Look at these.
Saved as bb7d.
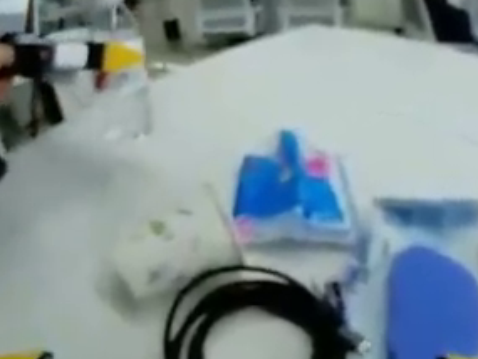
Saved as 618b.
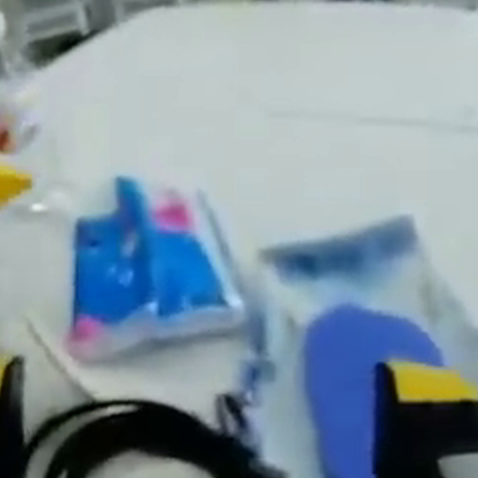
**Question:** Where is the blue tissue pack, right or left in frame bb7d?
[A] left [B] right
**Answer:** [B]

